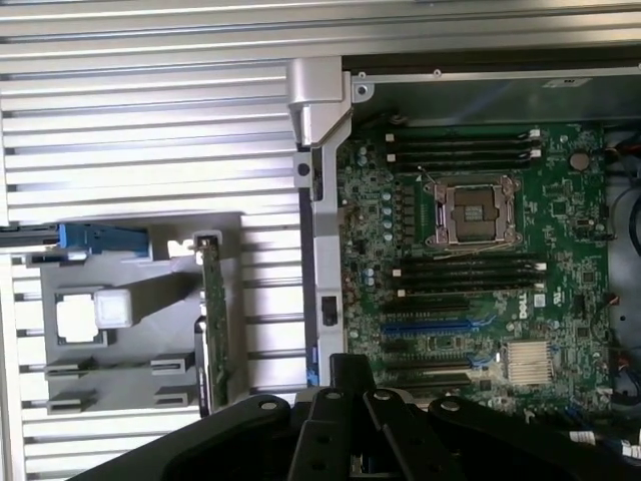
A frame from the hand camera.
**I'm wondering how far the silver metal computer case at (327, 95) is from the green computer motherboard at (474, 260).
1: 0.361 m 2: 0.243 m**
2

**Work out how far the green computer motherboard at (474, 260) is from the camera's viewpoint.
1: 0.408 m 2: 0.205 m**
1

